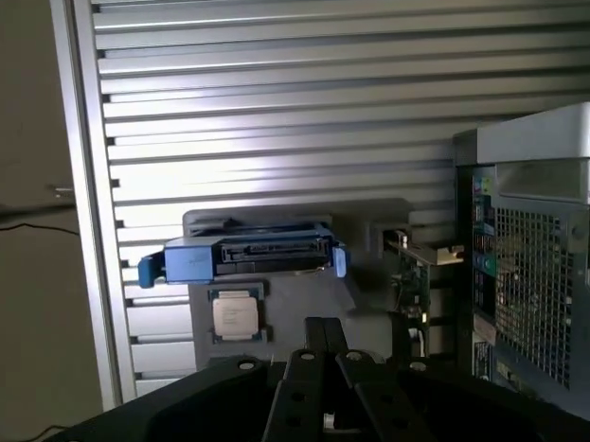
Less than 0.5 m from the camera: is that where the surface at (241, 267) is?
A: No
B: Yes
B
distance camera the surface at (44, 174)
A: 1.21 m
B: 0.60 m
A
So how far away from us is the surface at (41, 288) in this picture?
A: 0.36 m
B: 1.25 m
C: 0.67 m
B
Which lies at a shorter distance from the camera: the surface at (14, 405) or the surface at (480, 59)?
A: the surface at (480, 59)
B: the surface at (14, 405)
A
